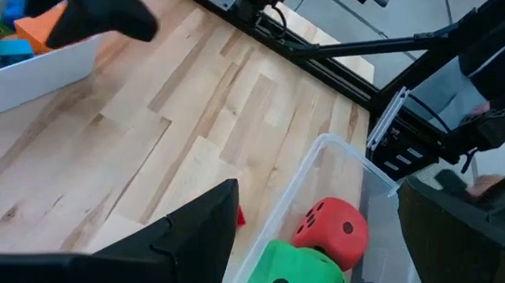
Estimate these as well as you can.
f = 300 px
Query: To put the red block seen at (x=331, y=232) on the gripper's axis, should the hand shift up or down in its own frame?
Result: In the end effector's frame, pointing straight at the red block seen at (x=331, y=232) requires the gripper to move down.
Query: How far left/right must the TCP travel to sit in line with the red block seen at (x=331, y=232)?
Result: The side-to-side move that centers the gripper on the red block seen at (x=331, y=232) is 4.5 cm to the right.
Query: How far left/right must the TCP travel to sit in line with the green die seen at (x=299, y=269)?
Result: The side-to-side move that centers the gripper on the green die seen at (x=299, y=269) is 0.2 cm to the left.
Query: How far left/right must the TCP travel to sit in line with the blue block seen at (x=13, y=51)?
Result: The side-to-side move that centers the gripper on the blue block seen at (x=13, y=51) is 32.2 cm to the left.
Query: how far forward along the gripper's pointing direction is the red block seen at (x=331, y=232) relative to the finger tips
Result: For the fingertips to be even with the red block seen at (x=331, y=232), the arm must advance 24.4 cm.
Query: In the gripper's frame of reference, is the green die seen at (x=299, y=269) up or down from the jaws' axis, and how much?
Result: Relative to where the jaws point in the wrist view, the green die seen at (x=299, y=269) is 16.9 cm down.
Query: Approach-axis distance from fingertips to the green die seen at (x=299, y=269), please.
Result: Moving straight along its axis, the tool tip reaches the level of the green die seen at (x=299, y=269) after 13.8 cm.
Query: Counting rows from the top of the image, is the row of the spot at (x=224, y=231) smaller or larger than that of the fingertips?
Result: The row number is larger for the spot at (x=224, y=231).
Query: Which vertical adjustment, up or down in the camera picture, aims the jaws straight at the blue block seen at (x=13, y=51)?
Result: To face the blue block seen at (x=13, y=51) head-on, the arm should shift in its camera frame up.
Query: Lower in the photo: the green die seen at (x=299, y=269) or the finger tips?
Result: In the photo, the green die seen at (x=299, y=269) appears lower than the finger tips.
